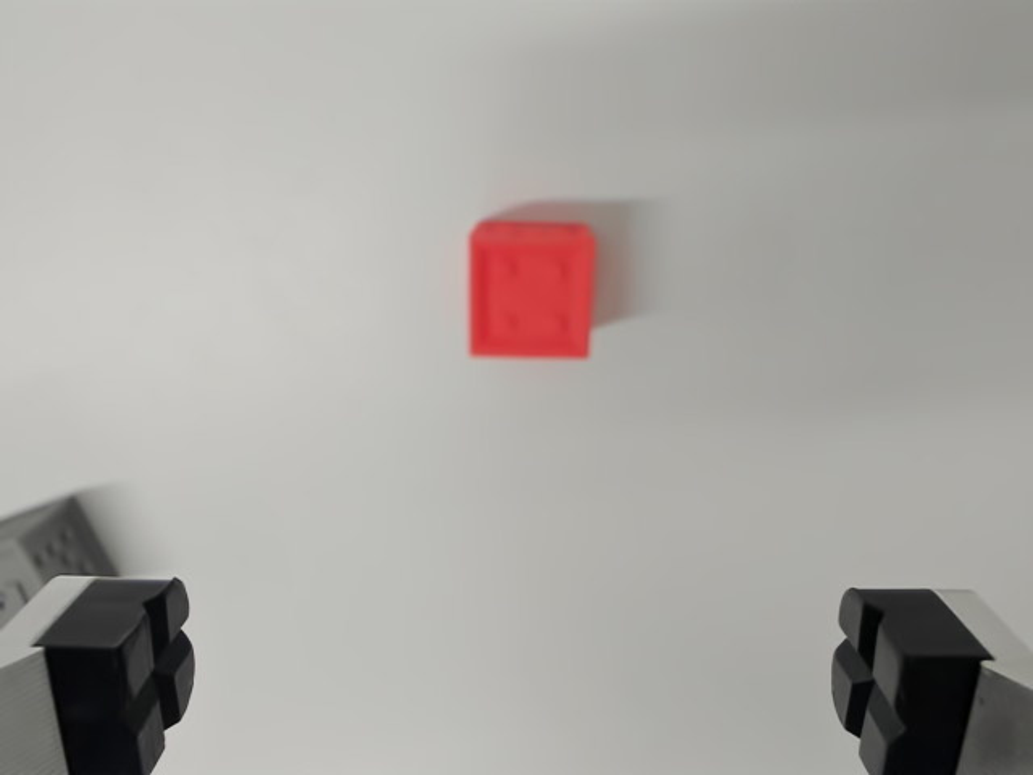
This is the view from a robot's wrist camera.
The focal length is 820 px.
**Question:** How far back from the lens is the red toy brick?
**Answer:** 35.6 cm

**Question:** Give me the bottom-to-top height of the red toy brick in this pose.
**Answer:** 5.2 cm

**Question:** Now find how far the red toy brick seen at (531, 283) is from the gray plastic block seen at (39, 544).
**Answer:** 27.6 cm

